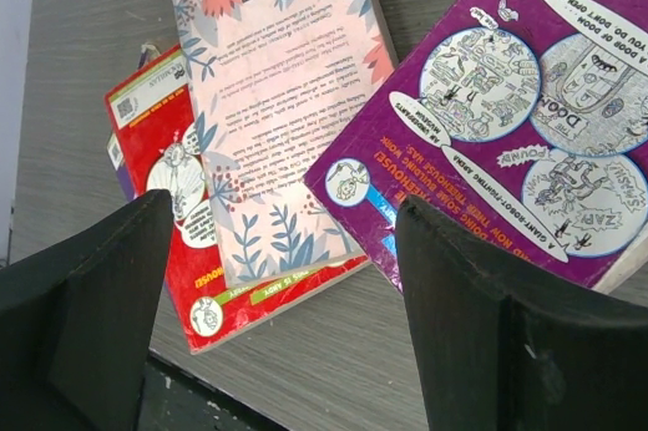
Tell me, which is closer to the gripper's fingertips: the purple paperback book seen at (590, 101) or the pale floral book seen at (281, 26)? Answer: purple paperback book
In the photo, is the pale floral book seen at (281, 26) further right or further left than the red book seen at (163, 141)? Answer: right
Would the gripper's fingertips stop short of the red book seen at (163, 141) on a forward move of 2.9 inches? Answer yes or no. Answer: yes
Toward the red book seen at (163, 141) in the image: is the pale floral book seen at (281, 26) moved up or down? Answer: down
